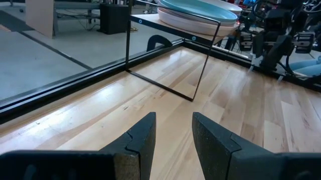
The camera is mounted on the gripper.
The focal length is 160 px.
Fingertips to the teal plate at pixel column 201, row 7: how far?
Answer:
414 millimetres
